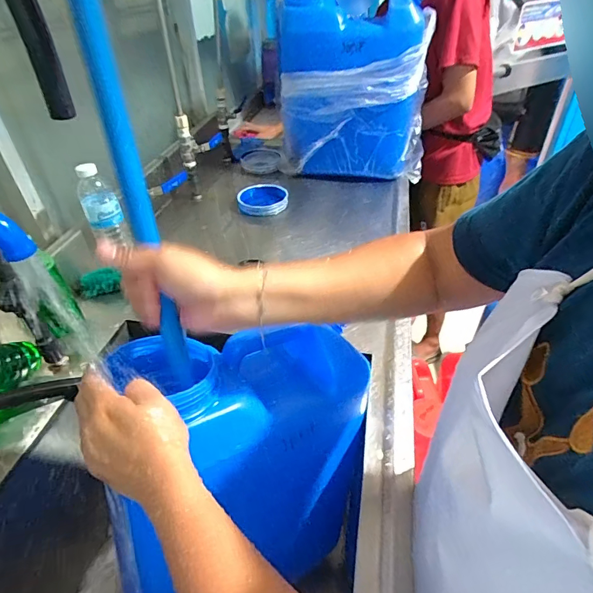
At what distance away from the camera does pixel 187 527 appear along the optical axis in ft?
0.89

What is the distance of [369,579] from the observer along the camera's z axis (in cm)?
40.0

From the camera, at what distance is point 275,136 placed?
133.3 cm

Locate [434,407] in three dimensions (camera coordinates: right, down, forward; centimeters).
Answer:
(36.5, 29.4, 105.0)

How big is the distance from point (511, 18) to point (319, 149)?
1490mm

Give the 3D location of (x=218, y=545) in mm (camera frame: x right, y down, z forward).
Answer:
(-52, 165, 264)

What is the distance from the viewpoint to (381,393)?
557mm

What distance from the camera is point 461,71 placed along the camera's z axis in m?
1.00

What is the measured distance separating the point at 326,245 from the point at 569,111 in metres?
1.69

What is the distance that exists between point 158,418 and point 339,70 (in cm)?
86.3

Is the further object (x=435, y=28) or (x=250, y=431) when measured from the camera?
(x=435, y=28)

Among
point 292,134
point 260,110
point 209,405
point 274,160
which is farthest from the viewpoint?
point 260,110

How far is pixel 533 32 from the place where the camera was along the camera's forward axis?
4.936ft

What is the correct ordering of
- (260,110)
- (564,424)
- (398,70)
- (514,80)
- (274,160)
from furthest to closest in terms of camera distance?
(514,80) → (260,110) → (274,160) → (398,70) → (564,424)

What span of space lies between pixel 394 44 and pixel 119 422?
932 millimetres

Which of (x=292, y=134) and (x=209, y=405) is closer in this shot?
(x=209, y=405)

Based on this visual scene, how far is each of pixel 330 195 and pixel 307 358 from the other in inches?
23.89

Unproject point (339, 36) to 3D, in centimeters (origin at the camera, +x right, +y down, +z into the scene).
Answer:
(9.4, -56.3, 86.2)

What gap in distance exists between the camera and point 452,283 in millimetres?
377

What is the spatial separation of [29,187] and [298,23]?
0.64 m

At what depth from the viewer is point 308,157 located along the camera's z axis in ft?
3.43

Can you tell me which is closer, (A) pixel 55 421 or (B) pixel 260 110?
(A) pixel 55 421

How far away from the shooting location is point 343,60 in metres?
0.88
